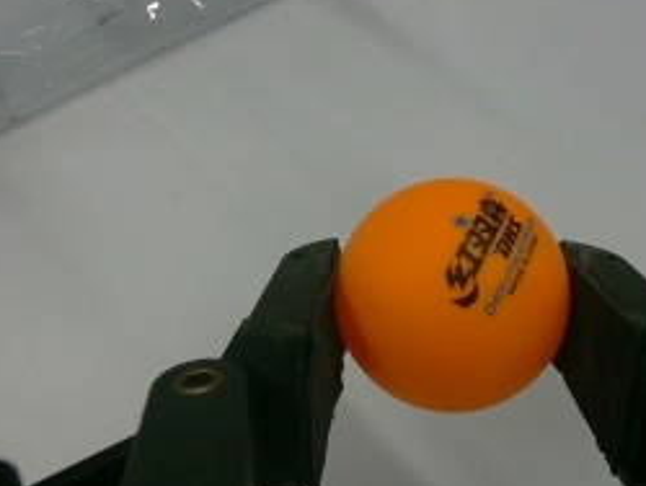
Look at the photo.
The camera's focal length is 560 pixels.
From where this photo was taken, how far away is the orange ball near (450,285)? roughly 7.9 cm
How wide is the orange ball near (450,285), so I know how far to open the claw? roughly 3.5 cm
